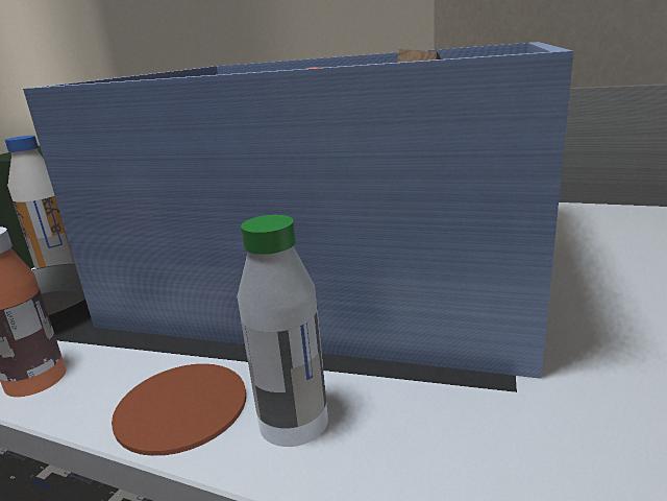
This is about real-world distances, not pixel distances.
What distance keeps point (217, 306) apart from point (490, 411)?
0.231 meters

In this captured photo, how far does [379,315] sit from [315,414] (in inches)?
3.77

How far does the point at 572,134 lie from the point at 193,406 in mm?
715

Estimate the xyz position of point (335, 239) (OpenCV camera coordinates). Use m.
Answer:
(0.001, -0.008, 0.365)

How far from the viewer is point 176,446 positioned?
31.9 centimetres

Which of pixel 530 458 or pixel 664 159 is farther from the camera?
pixel 664 159

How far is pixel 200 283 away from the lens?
0.419 metres

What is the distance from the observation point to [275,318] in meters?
0.281

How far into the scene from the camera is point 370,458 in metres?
0.303

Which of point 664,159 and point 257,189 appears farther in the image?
point 664,159

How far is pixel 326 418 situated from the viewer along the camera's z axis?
1.088ft

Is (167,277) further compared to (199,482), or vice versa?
(167,277)

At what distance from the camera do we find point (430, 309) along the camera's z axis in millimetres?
364

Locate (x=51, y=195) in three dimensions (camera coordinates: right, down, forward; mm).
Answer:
(-323, -63, 570)

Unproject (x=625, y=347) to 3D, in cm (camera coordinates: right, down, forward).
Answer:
(22.8, 7.5, 38.7)

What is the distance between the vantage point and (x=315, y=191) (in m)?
0.355

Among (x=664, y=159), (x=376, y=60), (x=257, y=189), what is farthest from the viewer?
(x=664, y=159)

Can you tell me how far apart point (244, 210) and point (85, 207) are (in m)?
0.151

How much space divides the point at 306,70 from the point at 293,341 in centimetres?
17.4

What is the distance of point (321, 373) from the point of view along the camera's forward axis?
0.316 metres

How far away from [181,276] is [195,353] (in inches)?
2.63

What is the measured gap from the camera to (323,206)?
358 millimetres

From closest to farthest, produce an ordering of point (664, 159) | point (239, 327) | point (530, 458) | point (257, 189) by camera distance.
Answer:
1. point (530, 458)
2. point (257, 189)
3. point (239, 327)
4. point (664, 159)
